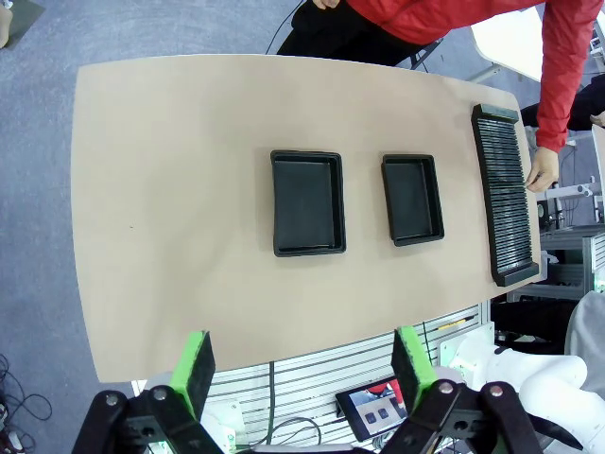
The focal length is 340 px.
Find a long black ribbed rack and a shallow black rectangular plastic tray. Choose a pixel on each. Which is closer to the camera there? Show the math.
Long black ribbed rack: at (503, 180), depth ≈ 80.3 cm
Shallow black rectangular plastic tray: at (307, 177), depth ≈ 64.4 cm
Comparison: 64.4 < 80.3
Answer: shallow black rectangular plastic tray
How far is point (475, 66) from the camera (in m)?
2.07
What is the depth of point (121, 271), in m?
0.53
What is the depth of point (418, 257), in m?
0.72
